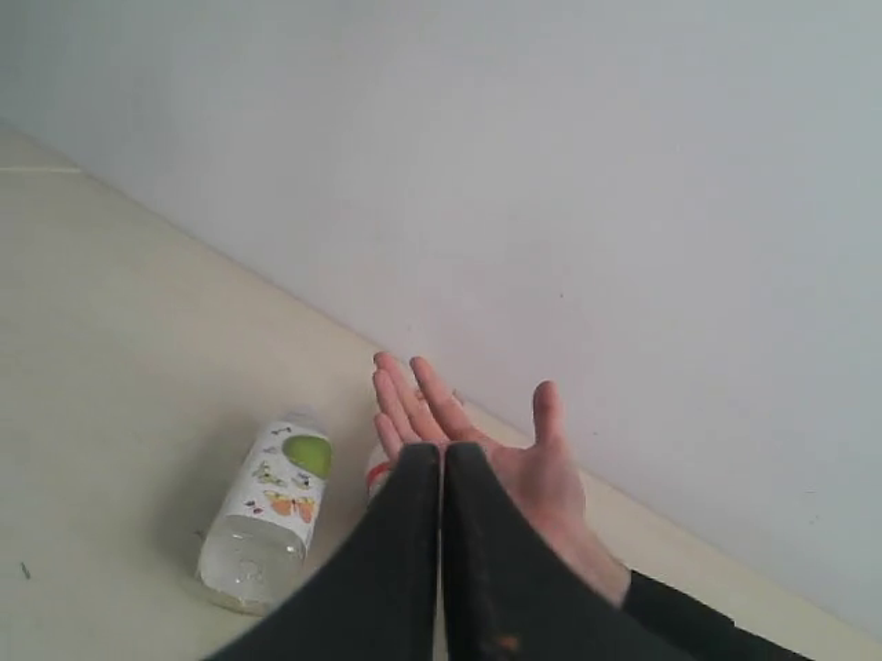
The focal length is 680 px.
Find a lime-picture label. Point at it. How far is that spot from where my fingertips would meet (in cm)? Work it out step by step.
Where the fingertips would meet: pixel (447, 494), depth: about 12.0 cm
Lime-picture label: pixel (270, 510), depth: about 42.7 cm
Forward = object depth - fingertip depth = 42.7 - 12.0 = 30.7 cm
Right of the fingertips: about -10.6 cm
Down from the fingertips: about 9.5 cm
Straight-line distance = sqrt(forward^2 + right^2 + down^2) = sqrt(30.7^2 + (-10.6)^2 + 9.5^2) = 33.8 cm
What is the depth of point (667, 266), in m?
0.658
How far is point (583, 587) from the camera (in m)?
0.075
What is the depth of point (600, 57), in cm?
64.7
